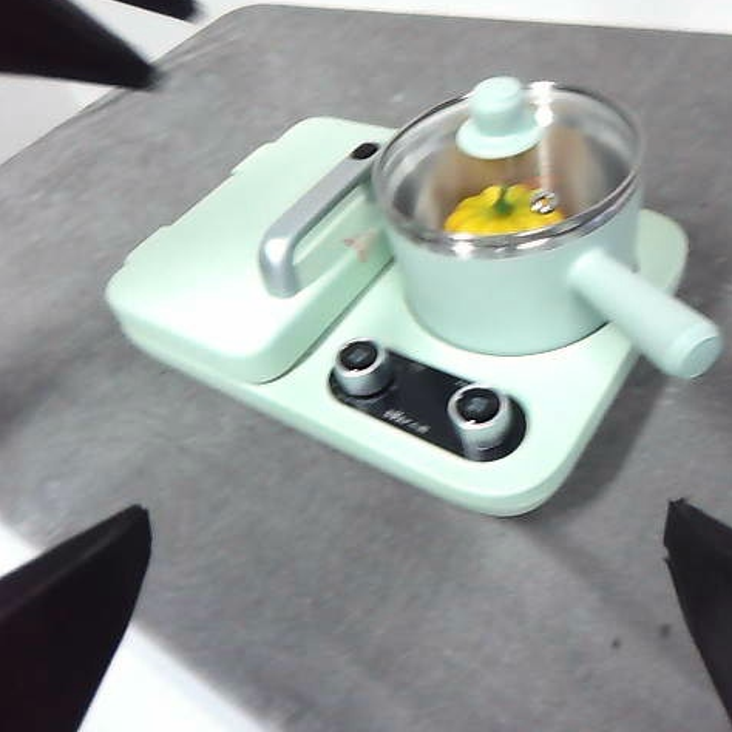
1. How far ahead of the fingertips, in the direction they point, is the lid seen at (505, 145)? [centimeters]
approximately 29.3cm
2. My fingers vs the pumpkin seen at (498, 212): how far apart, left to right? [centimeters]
right: 5.6cm
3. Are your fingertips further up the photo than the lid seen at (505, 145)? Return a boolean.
false
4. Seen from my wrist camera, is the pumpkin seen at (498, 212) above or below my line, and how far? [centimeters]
up: 0.2cm
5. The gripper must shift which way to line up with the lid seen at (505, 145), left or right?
right
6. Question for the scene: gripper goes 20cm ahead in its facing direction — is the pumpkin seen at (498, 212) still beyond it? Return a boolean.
true
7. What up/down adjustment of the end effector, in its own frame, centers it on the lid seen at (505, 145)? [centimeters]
up: 4.3cm
